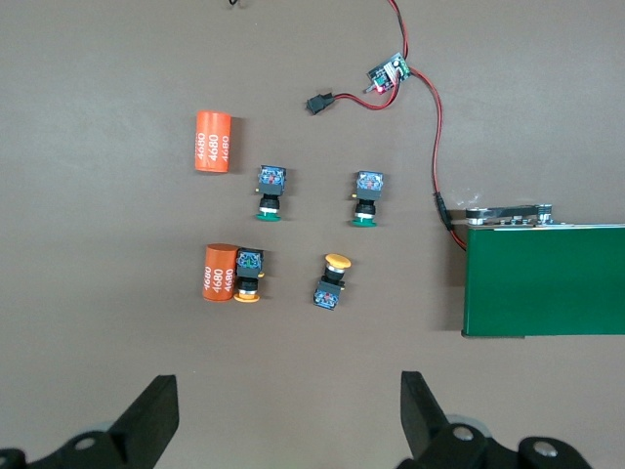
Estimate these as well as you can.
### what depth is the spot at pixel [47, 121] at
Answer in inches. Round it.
Approx. 22 inches

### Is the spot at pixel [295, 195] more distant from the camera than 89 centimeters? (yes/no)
No

